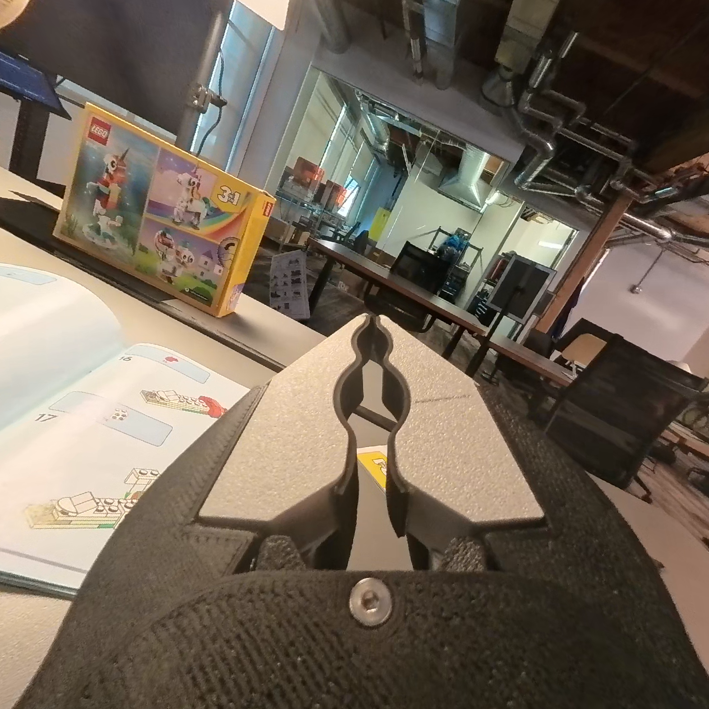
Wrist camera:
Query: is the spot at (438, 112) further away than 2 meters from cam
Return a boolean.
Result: True
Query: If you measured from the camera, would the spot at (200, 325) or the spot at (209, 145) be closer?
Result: The spot at (200, 325) is nearer the lens.
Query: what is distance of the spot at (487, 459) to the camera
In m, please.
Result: Its depth is about 0.07 meters.
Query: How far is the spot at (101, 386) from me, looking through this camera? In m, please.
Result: I'd say 0.22 meters.
